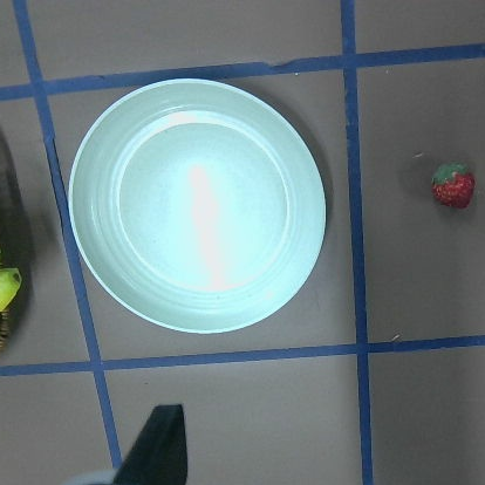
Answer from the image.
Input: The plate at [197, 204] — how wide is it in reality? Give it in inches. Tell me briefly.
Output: Somewhere near 7.8 in.
